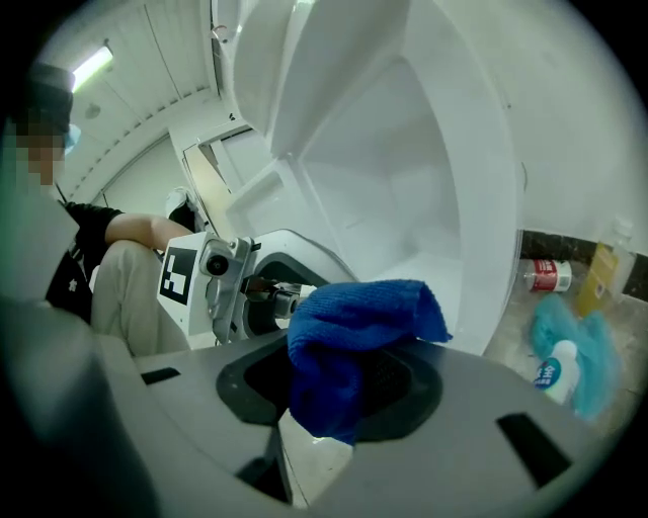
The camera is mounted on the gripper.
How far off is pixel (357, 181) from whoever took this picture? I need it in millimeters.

Somewhere near 282 millimeters.

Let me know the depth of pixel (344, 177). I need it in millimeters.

Depth: 272 millimeters.

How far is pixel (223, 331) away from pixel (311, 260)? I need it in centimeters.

approx 11.1 centimeters

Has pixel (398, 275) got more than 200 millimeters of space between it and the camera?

Yep

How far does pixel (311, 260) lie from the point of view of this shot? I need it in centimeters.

Around 10.4 centimeters.

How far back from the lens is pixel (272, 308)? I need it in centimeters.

That's 14.6 centimeters.

